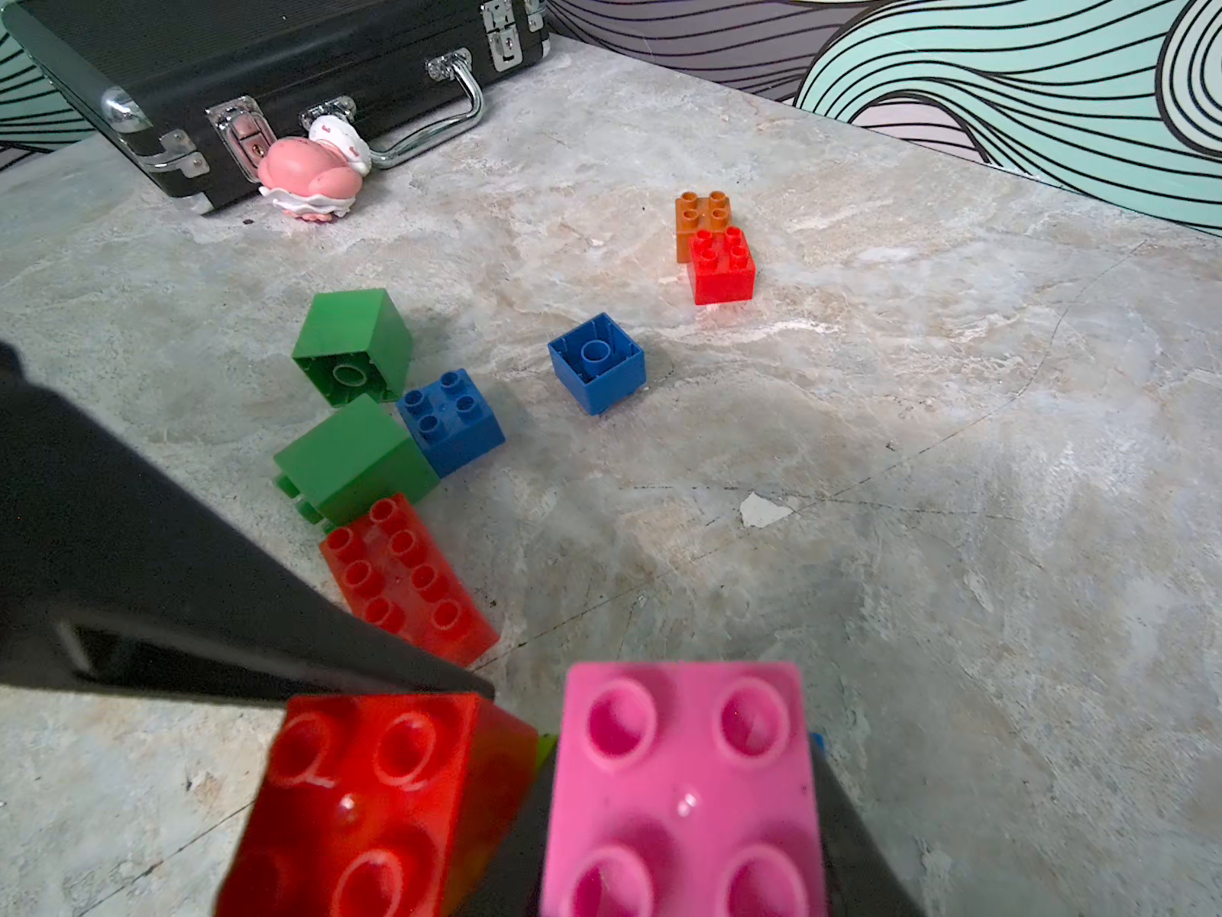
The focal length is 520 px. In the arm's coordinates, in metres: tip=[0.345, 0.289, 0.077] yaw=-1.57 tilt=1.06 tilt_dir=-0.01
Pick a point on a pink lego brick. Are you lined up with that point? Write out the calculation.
Pink lego brick: pixel (685, 795)
Spot straight below the gripper: (676, 747)
Gap right in the picture ≈ 0.000 m
Gap up in the picture ≈ -0.009 m
Picture right, in the arm's axes = (cos(yaw), sin(yaw)) = (cos(-1.57), sin(-1.57)) = (0.001, -1.000)
Picture up, in the arm's axes = (-sin(yaw), cos(yaw)) = (1.000, 0.001)
Move = gap right × picture right + gap up × picture up = 0.000 × (0.001, -1.000) + (-0.009) × (1.000, 0.001) = (-0.009, 0.000) m
Goal = tip + move = (0.345, 0.289) + (-0.009, 0.000) = (0.336, 0.289) m
Distance to move = √((-0.009)² + 0.000²) = 0.009 m
Lined up (within 0.02 m)? 0.009 < 0.02, so yes
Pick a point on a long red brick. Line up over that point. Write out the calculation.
Long red brick: pixel (403, 587)
Spot straight below the gripper: (676, 747)
Gap right in the picture ≈ -0.094 m
Gap up in the picture ≈ 0.052 m
Picture right, in the arm's axes = (cos(yaw), sin(yaw)) = (cos(-1.57), sin(-1.57)) = (0.001, -1.000)
Picture up, in the arm's axes = (-sin(yaw), cos(yaw)) = (1.000, 0.001)
Move = gap right × picture right + gap up × picture up = -0.094 × (0.001, -1.000) + 0.052 × (1.000, 0.001) = (0.052, 0.094) m
Goal = tip + move = (0.345, 0.289) + (0.052, 0.094) = (0.397, 0.383) m
Distance to move = √(0.052² + 0.094²) = 0.107 m
Lined up already (within 0.02 m)? 0.107 ≥ 0.02, so no
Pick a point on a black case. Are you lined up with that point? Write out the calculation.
Black case: pixel (282, 64)
Spot straight below the gripper: (676, 747)
Gap right in the picture ≈ -0.246 m
Gap up in the picture ≈ 0.348 m
Picture right, in the arm's axes = (cos(yaw), sin(yaw)) = (cos(-1.57), sin(-1.57)) = (0.001, -1.000)
Picture up, in the arm's axes = (-sin(yaw), cos(yaw)) = (1.000, 0.001)
Move = gap right × picture right + gap up × picture up = -0.246 × (0.001, -1.000) + 0.348 × (1.000, 0.001) = (0.348, 0.246) m
Goal = tip + move = (0.345, 0.289) + (0.348, 0.246) = (0.693, 0.535) m
Distance to move = √(0.348² + 0.246²) = 0.426 m
Lined up (within 0.02 m)? 0.426 ≥ 0.02, so no
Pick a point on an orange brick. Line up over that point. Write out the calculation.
Orange brick: pixel (701, 215)
Spot straight below the gripper: (676, 747)
Gap right in the picture ≈ 0.014 m
Gap up in the picture ≈ 0.265 m
Picture right, in the arm's axes = (cos(yaw), sin(yaw)) = (cos(-1.57), sin(-1.57)) = (0.001, -1.000)
Picture up, in the arm's axes = (-sin(yaw), cos(yaw)) = (1.000, 0.001)
Move = gap right × picture right + gap up × picture up = 0.014 × (0.001, -1.000) + 0.265 × (1.000, 0.001) = (0.265, -0.014) m
Goal = tip + move = (0.345, 0.289) + (0.265, -0.014) = (0.610, 0.275) m
Distance to move = √(0.265² + (-0.014)²) = 0.265 m
Lined up already (within 0.02 m)? 0.265 ≥ 0.02, so no
